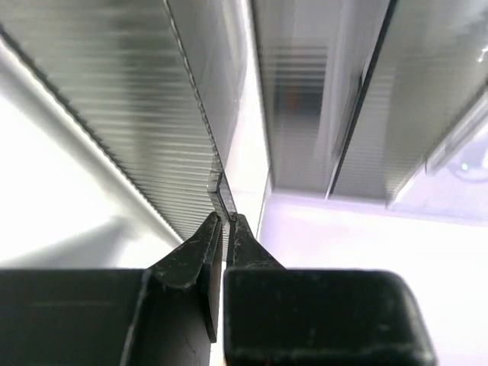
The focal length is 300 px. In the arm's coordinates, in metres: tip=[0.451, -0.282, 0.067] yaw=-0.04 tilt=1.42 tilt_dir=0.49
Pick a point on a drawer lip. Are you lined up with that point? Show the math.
Drawer lip: at (219, 187)
Spot straight below the gripper: (135, 211)
Error right in the image ≈ -0.019 m, ignoring height (the point only appears right of the landing spot because of the viewpoint)
Error up in the image ≈ 0.024 m
Image right, in the arm's axes = (cos(yaw), sin(yaw)) = (cos(-0.04), sin(-0.04)) = (0.999, -0.040)
Image up, in the arm's axes = (-sin(yaw), cos(yaw)) = (0.040, 0.999)
Move = error right × image right + error up × image up = -0.019 × (0.999, -0.040) + 0.024 × (0.040, 0.999) = (-0.018, 0.025) m
New position = tip + move = (0.451, -0.282) + (-0.018, 0.025) = (0.433, -0.257) m
Distance to move = √((-0.018)² + 0.025²) = 0.031 m
Lined up (within 0.02 m)? 0.031 ≥ 0.02, so no
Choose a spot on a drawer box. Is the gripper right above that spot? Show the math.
Drawer box: at (320, 100)
Spot straight below the gripper: (135, 211)
Error right in the image ≈ 0.039 m
Error up in the image ≈ 0.056 m
Image right, in the arm's axes = (cos(yaw), sin(yaw)) = (cos(-0.04), sin(-0.04)) = (0.999, -0.040)
Image up, in the arm's axes = (-sin(yaw), cos(yaw)) = (0.040, 0.999)
Move = error right × image right + error up × image up = 0.039 × (0.999, -0.040) + 0.056 × (0.040, 0.999) = (0.041, 0.054) m
New position = tip + move = (0.451, -0.282) + (0.041, 0.054) = (0.492, -0.228) m
Distance to move = √(0.041² + 0.054²) = 0.068 m
Lined up (within 0.02 m)? 0.068 ≥ 0.02, so no
